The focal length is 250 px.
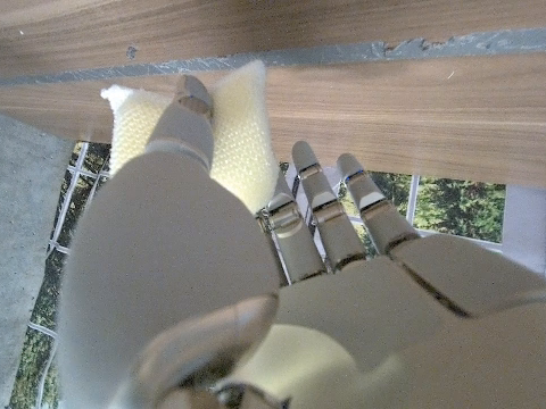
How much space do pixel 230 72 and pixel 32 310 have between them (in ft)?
2.961

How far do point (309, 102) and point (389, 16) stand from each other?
0.380 feet

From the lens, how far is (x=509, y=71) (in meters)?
0.188

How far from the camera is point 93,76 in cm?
31.8

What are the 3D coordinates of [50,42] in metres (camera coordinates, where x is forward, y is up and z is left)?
(0.266, 0.158, 0.236)

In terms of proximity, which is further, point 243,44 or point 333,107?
point 333,107

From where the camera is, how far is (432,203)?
1.298ft

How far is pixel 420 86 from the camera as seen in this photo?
0.221 meters

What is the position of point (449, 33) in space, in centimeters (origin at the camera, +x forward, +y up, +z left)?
(16.9, 10.1, -11.4)

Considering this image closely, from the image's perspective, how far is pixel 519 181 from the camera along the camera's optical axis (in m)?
0.356

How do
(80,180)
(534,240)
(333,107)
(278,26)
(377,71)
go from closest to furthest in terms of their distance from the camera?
(278,26), (377,71), (333,107), (534,240), (80,180)

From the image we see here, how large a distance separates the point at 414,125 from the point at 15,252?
95.8 cm

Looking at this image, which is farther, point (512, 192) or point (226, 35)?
point (512, 192)

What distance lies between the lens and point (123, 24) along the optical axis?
220 millimetres

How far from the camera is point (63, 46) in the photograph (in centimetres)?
26.7

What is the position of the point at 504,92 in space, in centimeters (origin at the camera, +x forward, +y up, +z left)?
(20.9, 8.2, -18.4)

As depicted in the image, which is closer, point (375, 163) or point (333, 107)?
point (333, 107)

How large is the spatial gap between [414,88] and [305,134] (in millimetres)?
152

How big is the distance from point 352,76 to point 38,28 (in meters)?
0.307

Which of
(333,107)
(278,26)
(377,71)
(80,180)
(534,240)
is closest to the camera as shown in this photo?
(278,26)

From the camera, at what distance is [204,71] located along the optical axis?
0.852 ft

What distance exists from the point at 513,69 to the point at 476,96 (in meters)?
0.033

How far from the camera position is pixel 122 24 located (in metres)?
0.220
